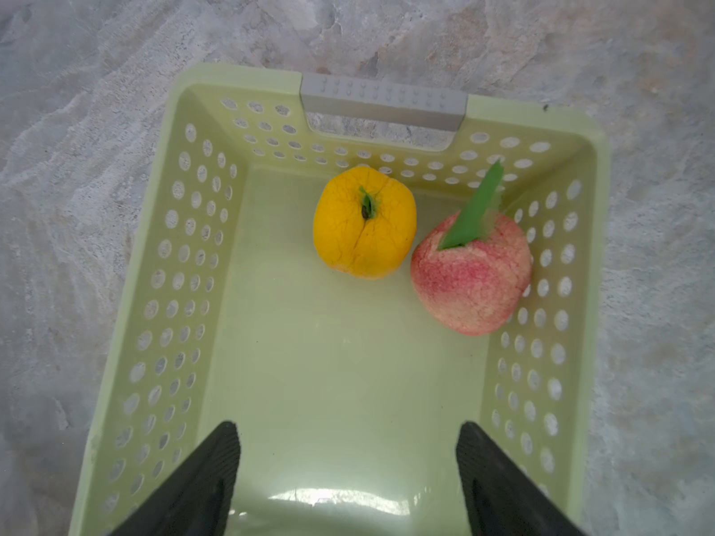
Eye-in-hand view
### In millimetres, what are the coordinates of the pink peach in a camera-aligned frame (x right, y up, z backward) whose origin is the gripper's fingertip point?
(63, 45, -65)

